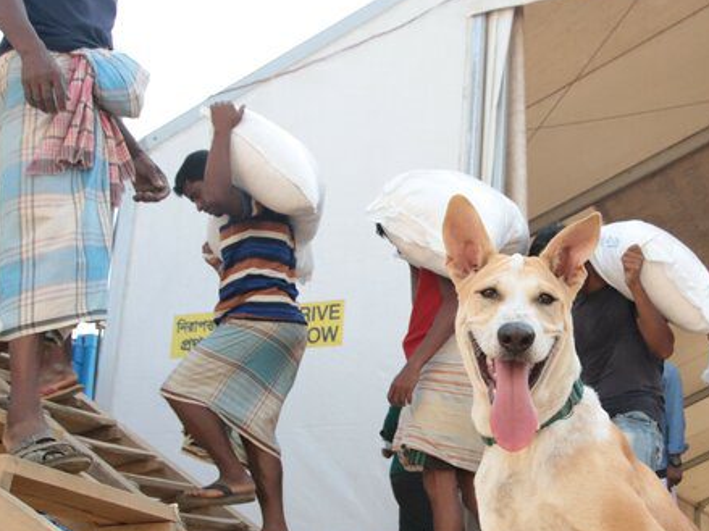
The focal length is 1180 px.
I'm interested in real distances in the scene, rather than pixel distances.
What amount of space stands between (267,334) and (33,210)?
1.26 metres

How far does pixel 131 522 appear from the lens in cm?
359

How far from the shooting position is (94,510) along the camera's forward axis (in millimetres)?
3460

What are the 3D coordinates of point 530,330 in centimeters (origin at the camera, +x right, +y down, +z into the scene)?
(34, 12, 226)

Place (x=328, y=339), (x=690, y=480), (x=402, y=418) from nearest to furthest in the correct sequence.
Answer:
1. (x=402, y=418)
2. (x=328, y=339)
3. (x=690, y=480)

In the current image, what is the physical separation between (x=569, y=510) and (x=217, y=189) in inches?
105

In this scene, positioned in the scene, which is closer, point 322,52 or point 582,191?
point 322,52

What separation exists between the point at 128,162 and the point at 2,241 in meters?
0.51

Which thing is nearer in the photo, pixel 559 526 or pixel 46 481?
pixel 559 526

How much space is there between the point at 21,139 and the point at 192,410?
1.29 m

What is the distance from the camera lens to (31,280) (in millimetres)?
3443

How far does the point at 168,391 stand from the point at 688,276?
2.00m

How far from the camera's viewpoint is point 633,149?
8309 millimetres

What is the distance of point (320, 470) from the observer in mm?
6122

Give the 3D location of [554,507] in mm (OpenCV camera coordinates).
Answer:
(379, 461, 2199)

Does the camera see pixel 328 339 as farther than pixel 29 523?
Yes

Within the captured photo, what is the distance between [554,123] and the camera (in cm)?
795

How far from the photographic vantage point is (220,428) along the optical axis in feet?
14.8

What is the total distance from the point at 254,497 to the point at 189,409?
524mm

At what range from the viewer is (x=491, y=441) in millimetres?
2367

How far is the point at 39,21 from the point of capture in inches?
150

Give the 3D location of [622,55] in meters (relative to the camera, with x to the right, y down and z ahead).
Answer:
(1.69, -1.33, 7.37)

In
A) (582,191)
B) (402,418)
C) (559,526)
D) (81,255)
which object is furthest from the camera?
(582,191)
